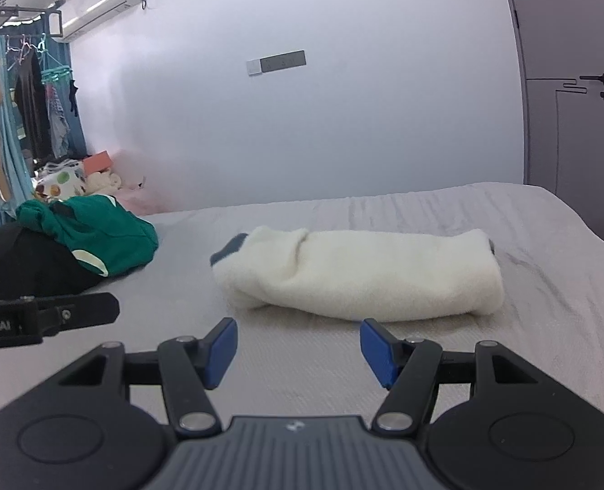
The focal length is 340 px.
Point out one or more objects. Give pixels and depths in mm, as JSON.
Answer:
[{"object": "air conditioner", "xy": [99, 3], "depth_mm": 1459}]

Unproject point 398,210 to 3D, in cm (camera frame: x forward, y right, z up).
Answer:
(80.5, 23.9, 8.5)

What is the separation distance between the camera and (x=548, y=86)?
1.233 m

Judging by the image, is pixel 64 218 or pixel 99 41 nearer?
pixel 64 218

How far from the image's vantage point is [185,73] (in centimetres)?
175.8

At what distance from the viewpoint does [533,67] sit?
4.311ft

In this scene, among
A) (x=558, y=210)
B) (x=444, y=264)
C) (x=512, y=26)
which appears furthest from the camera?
(x=512, y=26)

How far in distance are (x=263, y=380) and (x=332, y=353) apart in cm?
9.2

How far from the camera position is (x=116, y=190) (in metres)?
1.899

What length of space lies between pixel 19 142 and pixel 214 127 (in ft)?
4.043

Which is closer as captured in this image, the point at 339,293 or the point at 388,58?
the point at 339,293

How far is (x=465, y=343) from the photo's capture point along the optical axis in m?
0.363

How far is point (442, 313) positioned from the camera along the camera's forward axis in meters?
0.387

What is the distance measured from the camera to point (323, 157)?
1.893 metres

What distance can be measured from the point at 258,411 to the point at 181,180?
6.449 feet

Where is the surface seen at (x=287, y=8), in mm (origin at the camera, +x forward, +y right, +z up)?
(1547, -78, 1328)

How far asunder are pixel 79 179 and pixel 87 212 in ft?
4.121

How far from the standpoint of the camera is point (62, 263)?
0.642 meters
